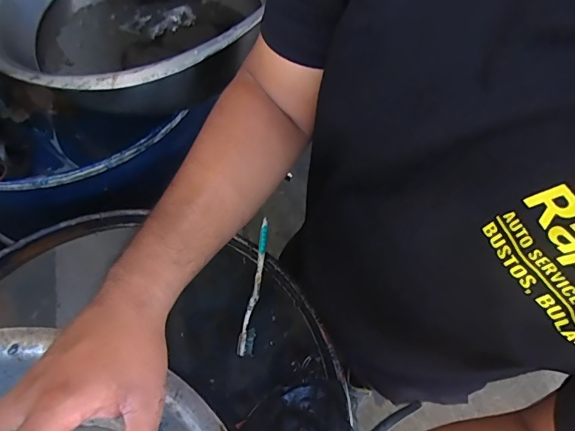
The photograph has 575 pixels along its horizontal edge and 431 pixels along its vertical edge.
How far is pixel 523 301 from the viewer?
0.733 ft

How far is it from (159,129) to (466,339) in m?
0.526

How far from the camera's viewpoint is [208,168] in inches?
13.46

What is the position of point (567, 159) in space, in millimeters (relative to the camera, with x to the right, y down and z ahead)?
(127, -25, 184)

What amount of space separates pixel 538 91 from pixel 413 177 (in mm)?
94

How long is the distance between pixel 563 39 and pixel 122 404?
1.022 ft

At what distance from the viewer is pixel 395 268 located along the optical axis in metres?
0.333

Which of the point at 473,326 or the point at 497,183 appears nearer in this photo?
the point at 497,183

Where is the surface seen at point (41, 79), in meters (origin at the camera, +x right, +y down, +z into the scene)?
(-0.301, -0.167, 0.498)

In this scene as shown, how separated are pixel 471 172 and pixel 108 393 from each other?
10.01 inches

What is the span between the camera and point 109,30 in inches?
27.41

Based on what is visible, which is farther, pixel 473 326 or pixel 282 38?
pixel 282 38

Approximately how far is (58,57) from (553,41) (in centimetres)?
81.5

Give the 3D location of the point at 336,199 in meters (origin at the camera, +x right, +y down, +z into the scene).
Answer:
(0.046, -0.015, 0.384)

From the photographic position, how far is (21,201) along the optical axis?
0.607 meters

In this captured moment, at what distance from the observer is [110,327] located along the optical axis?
0.887 ft

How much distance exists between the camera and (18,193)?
0.599 metres

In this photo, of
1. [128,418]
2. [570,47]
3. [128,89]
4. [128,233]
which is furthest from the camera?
[128,233]

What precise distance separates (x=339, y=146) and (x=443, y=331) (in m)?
0.170

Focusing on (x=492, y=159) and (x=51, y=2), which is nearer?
(x=492, y=159)

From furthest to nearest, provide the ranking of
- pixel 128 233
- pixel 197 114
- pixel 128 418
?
pixel 197 114 → pixel 128 233 → pixel 128 418

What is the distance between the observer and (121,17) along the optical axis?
71.2cm

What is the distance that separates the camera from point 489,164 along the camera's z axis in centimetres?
21.5
